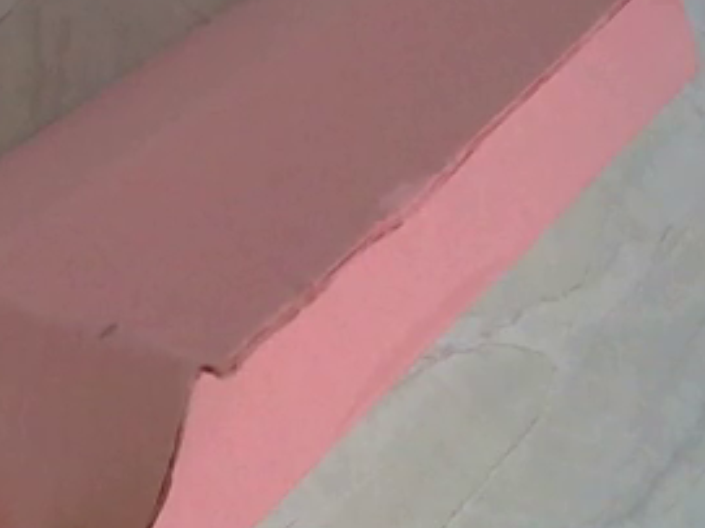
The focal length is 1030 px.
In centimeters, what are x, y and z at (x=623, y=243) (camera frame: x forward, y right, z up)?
(37.3, 9.0, 0.8)

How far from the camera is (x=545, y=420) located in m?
0.340

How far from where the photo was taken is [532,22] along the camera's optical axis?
0.128m

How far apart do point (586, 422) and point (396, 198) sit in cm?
27.1

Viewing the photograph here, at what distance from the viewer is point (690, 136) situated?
0.406 meters

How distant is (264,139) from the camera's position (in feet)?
0.391

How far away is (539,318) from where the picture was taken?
0.340 m

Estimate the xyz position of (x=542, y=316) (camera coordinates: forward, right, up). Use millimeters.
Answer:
(341, 58, -16)

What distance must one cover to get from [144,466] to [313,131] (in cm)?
4.8

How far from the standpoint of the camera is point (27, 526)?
0.335ft

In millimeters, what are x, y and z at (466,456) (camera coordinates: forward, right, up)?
(314, 32, -56)

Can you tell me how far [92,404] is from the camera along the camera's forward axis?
0.090 meters

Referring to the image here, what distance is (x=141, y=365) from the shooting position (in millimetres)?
85

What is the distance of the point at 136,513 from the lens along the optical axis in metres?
0.086

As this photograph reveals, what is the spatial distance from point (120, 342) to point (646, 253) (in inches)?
12.54
